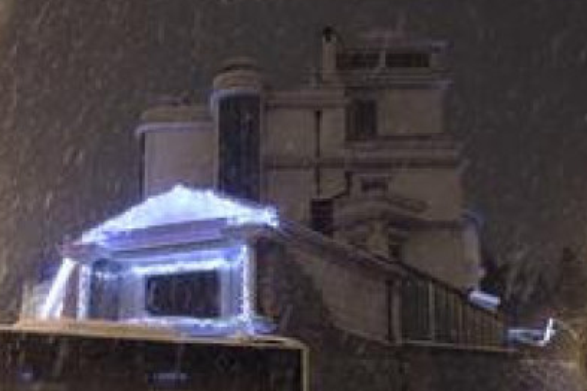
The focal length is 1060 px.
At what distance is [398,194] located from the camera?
54.6 meters

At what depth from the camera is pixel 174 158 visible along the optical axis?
59954 millimetres

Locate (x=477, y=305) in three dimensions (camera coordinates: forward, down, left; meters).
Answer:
(51.76, 5.27, -8.71)

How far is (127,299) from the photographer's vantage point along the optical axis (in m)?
35.5

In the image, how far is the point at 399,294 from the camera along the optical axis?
41.0 metres

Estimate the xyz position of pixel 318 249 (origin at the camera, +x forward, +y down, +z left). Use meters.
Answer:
(35.35, 1.81, -0.83)

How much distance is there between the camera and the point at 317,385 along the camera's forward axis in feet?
105

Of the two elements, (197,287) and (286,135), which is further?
(286,135)

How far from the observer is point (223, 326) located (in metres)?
31.3

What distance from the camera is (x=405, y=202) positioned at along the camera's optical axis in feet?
176

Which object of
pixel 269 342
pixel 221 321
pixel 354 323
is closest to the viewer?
pixel 269 342

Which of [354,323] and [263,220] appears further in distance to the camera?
[354,323]

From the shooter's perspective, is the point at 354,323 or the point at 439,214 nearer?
the point at 354,323

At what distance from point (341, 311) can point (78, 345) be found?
1896 centimetres

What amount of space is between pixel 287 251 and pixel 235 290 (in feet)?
6.91

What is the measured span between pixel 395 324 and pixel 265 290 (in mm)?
9816

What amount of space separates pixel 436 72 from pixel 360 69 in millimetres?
4181

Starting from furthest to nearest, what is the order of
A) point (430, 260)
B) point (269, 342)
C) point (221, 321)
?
point (430, 260), point (221, 321), point (269, 342)

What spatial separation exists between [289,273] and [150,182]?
29003 mm

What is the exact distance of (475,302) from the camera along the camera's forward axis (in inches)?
2070

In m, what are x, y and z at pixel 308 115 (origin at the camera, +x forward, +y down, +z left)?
(58.13, -4.30, -0.77)

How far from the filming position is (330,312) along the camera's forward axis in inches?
1363

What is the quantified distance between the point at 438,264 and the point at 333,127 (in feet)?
30.1
